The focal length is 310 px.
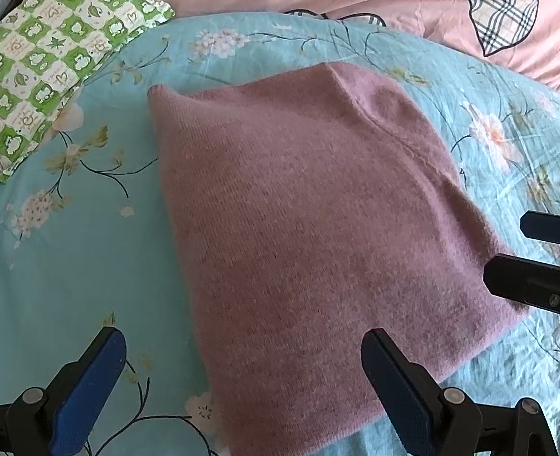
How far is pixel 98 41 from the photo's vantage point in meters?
0.318

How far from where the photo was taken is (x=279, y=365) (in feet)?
0.484

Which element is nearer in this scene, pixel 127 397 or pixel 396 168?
pixel 127 397

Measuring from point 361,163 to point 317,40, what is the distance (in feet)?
0.905

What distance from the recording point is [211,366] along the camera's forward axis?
15.4cm

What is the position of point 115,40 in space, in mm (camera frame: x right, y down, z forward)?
(-224, -274, 337)

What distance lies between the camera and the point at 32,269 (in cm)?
20.2

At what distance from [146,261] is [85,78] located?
29.3 centimetres

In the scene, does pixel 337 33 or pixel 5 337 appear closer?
pixel 5 337

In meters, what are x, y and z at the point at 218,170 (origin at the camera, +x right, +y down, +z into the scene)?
(-0.038, -0.037, 0.191)

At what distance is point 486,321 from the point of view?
16.9cm

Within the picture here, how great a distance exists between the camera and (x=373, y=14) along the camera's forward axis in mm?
398

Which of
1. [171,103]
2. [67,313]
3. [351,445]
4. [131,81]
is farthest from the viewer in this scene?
[131,81]

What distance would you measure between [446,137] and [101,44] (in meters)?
0.463

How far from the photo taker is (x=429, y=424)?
0.194 feet

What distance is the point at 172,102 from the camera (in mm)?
246

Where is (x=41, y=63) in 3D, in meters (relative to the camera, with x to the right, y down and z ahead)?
(-0.298, -0.222, 0.269)

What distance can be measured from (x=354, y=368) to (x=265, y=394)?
4.9 cm

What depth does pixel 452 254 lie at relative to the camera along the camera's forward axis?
0.609ft

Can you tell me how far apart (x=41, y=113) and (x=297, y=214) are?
0.350 meters

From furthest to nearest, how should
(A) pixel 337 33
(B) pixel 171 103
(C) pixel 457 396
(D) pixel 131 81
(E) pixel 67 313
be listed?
(A) pixel 337 33
(D) pixel 131 81
(B) pixel 171 103
(E) pixel 67 313
(C) pixel 457 396

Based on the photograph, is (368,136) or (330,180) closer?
(330,180)

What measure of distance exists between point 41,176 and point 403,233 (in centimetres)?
34.6
